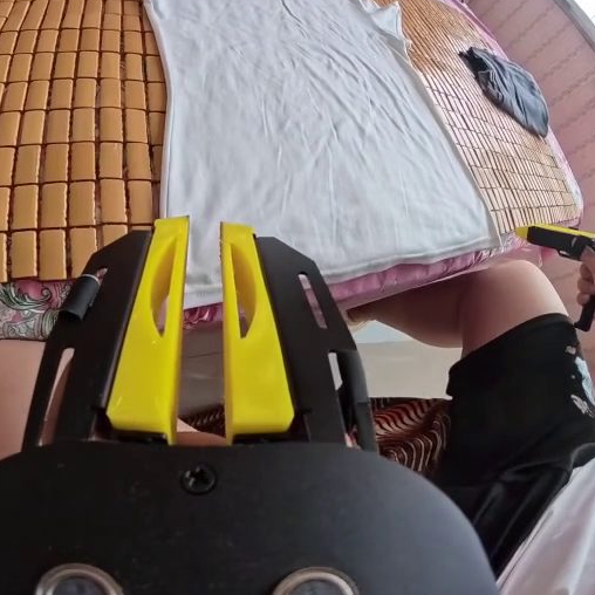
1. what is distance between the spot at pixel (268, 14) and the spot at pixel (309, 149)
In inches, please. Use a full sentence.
The distance of the spot at pixel (268, 14) from the spot at pixel (309, 149) is about 11.2 in.
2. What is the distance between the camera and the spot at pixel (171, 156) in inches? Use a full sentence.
The distance from the camera to the spot at pixel (171, 156) comes out to 11.2 in.
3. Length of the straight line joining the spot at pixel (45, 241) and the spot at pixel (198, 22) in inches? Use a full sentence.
Taking depth into account, the spot at pixel (45, 241) and the spot at pixel (198, 22) are 14.6 in apart.
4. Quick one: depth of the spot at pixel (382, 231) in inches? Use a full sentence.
The range from the camera to the spot at pixel (382, 231) is 16.2 in.
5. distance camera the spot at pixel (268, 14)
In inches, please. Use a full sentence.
In this image, the depth of the spot at pixel (268, 14) is roughly 16.1 in.
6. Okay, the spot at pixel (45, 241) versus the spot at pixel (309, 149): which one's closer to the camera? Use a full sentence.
Between the spot at pixel (45, 241) and the spot at pixel (309, 149), the one that comes first in depth is the spot at pixel (45, 241).
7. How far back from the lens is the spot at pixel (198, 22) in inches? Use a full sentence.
The estimated depth of the spot at pixel (198, 22) from the camera is 13.1 in.
